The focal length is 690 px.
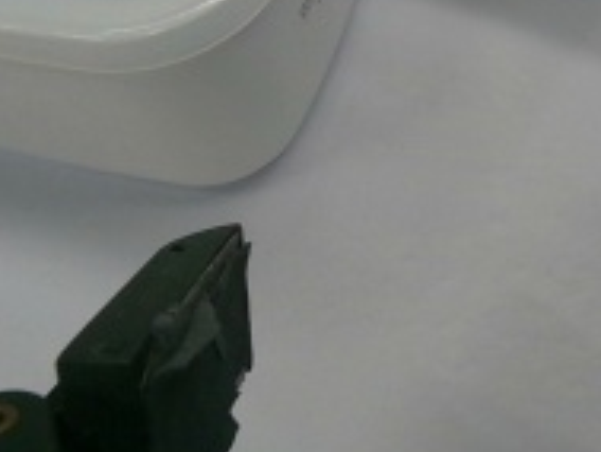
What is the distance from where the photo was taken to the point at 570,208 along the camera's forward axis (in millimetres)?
170

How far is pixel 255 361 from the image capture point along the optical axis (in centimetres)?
16.7

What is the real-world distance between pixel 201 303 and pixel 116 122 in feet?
0.298

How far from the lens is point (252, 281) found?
17.7 cm

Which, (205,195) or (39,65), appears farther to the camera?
(205,195)

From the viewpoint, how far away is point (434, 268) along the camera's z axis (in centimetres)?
17.0

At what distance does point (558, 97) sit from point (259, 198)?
88mm

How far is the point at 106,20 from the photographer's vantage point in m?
0.137

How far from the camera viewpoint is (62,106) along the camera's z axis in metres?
0.166

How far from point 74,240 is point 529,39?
0.457 feet

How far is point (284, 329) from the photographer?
17.0cm

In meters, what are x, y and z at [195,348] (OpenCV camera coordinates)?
(-0.012, 0.014, 0.083)

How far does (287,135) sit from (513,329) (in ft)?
0.250

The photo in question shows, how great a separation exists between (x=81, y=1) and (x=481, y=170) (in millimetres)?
102

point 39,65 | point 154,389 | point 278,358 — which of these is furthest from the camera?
point 278,358

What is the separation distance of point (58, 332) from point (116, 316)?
0.360 ft

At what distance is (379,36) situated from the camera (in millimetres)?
208

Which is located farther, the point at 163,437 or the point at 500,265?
the point at 500,265

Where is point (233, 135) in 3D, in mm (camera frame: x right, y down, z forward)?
(-15, -22, 170)

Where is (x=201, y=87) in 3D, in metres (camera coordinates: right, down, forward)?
(-0.020, -0.029, 0.153)

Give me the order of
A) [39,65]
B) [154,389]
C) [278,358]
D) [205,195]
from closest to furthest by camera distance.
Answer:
[154,389] < [39,65] < [278,358] < [205,195]

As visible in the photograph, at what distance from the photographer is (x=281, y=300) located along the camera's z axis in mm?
173

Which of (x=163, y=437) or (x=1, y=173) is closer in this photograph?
(x=163, y=437)
